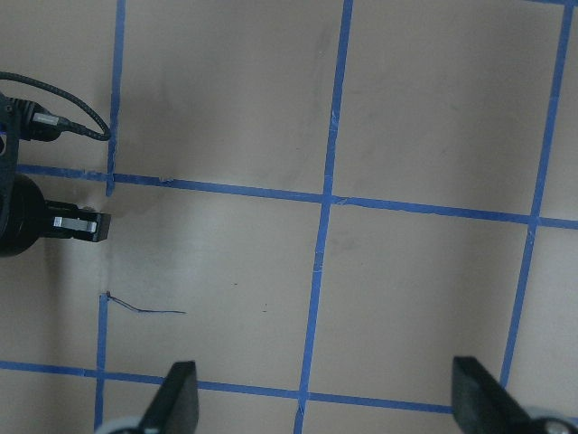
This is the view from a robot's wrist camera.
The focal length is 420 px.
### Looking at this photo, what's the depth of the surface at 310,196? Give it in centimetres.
approximately 47.8 cm

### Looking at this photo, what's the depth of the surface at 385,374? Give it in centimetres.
approximately 50.6 cm

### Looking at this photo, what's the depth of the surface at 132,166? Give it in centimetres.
approximately 47.5 cm

